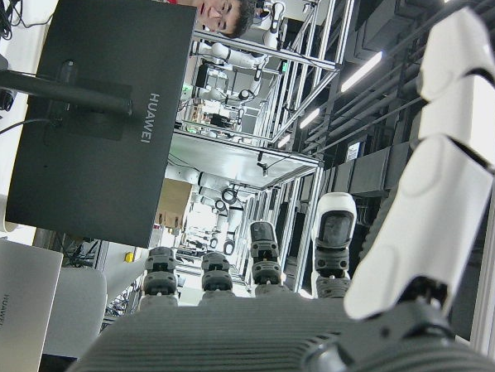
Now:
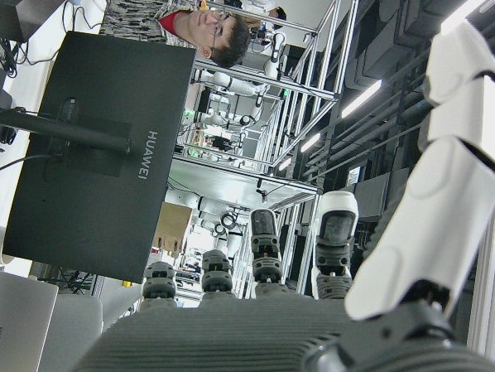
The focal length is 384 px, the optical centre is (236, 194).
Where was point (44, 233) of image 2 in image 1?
[46, 199]
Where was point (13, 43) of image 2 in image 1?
[7, 2]
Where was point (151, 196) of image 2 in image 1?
[154, 160]
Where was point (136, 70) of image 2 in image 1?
[135, 31]
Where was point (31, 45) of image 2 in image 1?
[25, 6]
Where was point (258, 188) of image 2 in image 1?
[259, 161]
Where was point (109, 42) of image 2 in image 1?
[108, 1]
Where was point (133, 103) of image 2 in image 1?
[133, 64]
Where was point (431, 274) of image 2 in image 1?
moved
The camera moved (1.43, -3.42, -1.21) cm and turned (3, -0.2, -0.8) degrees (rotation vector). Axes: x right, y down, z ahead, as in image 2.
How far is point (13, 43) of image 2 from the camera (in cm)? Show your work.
Same point in image 1: (7, 2)
Lens distortion: small
Corrected for the turn = (7, 2) rotated by (-3, 0.2, 0.8) degrees = (17, 24)
Shift in y = 24 - 43 = -19 px
Pixels from centre = 24 - 194 = -170 px
Depth = (focal length * move down - pixels from centre * move ahead) / shift = (384 * (-3.42) - (-170) * (-1.21)) / (-19) = (-1313.28 - 205.7) / (-19) = -1518.98 / (-19) = 79.9 cm
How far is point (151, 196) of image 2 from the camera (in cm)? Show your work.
Same point in image 1: (154, 160)
Lens distortion: small
Corrected for the turn = (154, 160) rotated by (-3, 0.2, 0.8) degrees = (156, 179)
Shift in y = 179 - 196 = -17 px
Pixels from centre = 179 - 194 = -15 px
Depth = (focal length * move down - pixels from centre * move ahead) / shift = (384 * (-3.42) - (-15) * (-1.21)) / (-17) = (-1313.28 - 18.15) / (-17) = -1331.43 / (-17) = 78.3 cm
